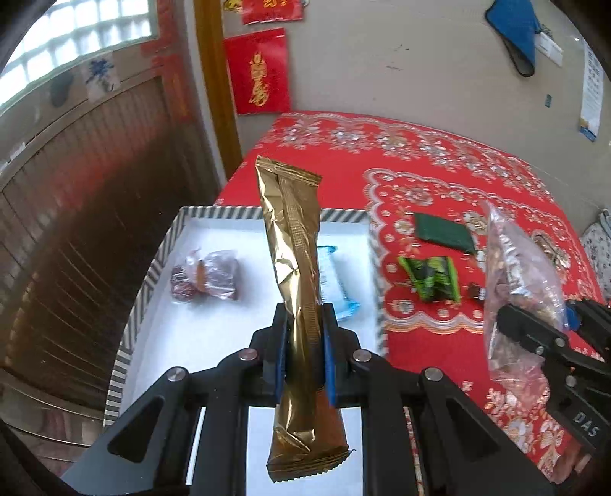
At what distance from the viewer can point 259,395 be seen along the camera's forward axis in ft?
0.215

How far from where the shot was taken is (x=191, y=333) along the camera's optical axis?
7.88 inches

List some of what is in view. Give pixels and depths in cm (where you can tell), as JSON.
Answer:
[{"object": "long gold foil snack packet", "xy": [296, 267], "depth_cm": 10.8}, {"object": "blue-and-white wrapper", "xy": [336, 286], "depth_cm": 20.3}, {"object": "clear-wrapped dark sweet", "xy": [204, 281]}]

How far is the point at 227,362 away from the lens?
0.073 meters

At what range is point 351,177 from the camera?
0.353 m

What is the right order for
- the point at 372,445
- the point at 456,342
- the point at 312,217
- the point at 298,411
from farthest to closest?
the point at 456,342 → the point at 312,217 → the point at 298,411 → the point at 372,445

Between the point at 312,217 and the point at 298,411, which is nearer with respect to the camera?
the point at 298,411

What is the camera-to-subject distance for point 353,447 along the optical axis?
13.5 centimetres

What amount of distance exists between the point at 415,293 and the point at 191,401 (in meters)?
0.226

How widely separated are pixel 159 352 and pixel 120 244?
0.292 metres

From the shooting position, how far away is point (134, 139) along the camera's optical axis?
332 millimetres

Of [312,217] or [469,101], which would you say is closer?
[312,217]

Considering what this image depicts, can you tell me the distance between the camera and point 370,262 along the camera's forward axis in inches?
8.99

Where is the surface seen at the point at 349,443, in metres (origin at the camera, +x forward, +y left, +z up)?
(0.138, -0.037, -0.152)

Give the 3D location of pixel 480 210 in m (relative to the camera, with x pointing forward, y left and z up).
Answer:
(0.312, -0.303, 0.071)

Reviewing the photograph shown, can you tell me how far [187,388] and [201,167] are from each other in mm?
655

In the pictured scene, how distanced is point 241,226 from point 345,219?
121mm

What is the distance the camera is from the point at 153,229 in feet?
1.465
